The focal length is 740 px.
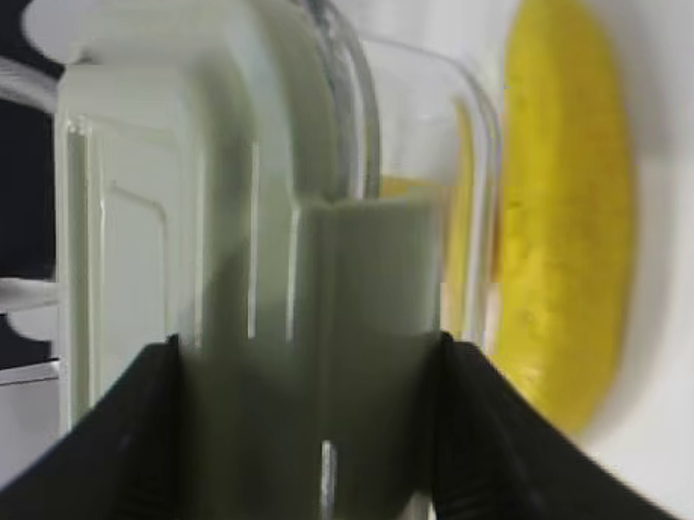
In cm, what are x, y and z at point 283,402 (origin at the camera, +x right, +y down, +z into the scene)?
(-0.8, 1.9, 9.9)

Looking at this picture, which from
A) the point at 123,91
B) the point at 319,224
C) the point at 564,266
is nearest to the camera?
the point at 319,224

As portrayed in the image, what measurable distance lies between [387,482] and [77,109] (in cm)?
9.0

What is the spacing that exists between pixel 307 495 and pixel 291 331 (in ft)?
0.073

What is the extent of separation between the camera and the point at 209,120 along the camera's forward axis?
0.100 metres

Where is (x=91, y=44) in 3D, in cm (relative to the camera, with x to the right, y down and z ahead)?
(-4.9, -4.2, 14.0)

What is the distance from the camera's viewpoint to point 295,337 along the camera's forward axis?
97mm

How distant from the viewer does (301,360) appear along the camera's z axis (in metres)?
0.097

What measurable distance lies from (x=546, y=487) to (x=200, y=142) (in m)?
0.060

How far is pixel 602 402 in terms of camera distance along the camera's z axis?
27.7cm

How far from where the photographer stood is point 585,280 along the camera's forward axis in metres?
0.249

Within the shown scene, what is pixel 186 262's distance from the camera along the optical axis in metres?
0.107

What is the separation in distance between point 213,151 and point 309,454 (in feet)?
0.139

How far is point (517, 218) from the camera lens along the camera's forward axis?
0.258 metres

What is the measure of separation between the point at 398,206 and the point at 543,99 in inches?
6.70

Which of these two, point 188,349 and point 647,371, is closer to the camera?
point 188,349

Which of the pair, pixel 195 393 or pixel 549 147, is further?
pixel 549 147

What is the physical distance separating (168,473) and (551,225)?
6.99 inches

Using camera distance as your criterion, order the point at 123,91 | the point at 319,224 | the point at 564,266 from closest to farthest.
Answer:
the point at 319,224, the point at 123,91, the point at 564,266

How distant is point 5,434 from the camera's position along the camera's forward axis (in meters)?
1.144

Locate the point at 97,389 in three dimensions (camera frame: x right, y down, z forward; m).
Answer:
(-0.051, 0.026, 0.151)

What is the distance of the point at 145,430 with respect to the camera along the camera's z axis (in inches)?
3.51

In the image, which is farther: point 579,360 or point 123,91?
point 579,360
